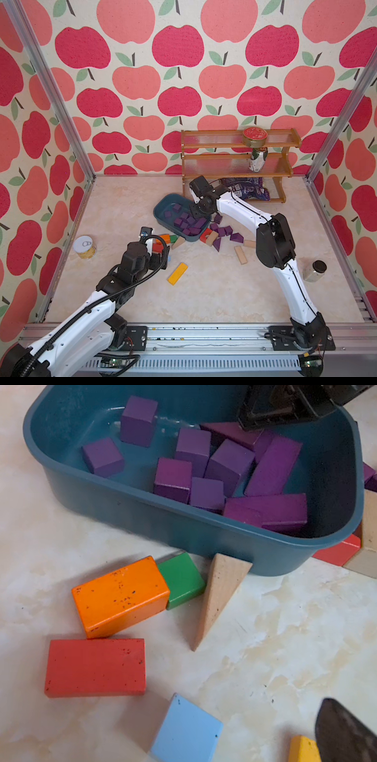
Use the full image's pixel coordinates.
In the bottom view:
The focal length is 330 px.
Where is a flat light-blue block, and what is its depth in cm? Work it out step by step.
Location: (188, 740)
Edge pixels: (160, 728), (215, 751)
Size in pixels = √((215 − 160)² + (751 − 728)²) = 60 px
Physical size ≈ 2.9 cm
Distance from the camera = focal length × physical size / size in pixels = 330 × 2.9 / 60 = 15.9 cm
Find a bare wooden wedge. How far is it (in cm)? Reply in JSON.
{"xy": [218, 592], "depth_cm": 21.5}
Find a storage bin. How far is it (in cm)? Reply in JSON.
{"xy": [164, 529], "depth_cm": 23.8}
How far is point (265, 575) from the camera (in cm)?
25.7
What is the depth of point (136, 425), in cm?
30.4
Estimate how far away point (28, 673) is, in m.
0.210
